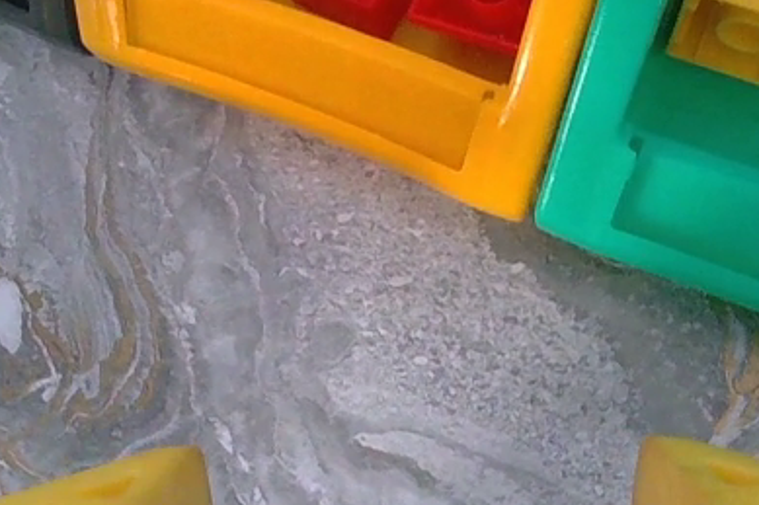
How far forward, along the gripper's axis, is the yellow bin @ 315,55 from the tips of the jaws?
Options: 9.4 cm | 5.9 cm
9.4 cm
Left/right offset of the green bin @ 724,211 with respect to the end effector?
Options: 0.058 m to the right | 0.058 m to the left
0.058 m to the right
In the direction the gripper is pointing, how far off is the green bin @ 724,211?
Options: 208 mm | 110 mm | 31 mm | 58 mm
58 mm
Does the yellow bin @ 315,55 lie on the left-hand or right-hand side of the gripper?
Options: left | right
left
